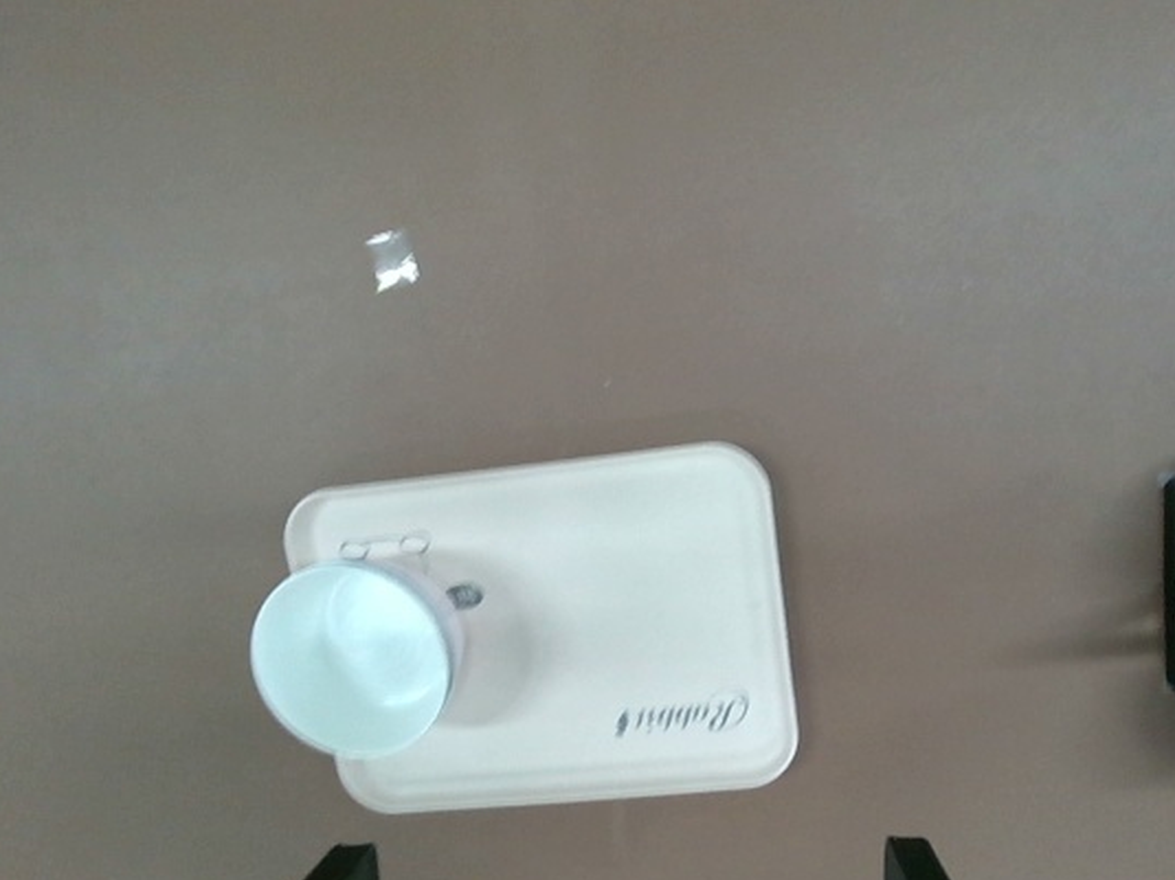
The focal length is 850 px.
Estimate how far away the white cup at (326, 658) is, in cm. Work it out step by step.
Actual size: about 12.3 cm
Edges: (251, 658), (460, 658)
Size in the image = 460 - 251 = 209 px
Distance = focal length * actual size / size in the image = 850 * 12.3 / 209 = 50.0 cm
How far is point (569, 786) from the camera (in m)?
0.561
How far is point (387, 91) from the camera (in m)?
0.477
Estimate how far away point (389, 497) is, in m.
0.530
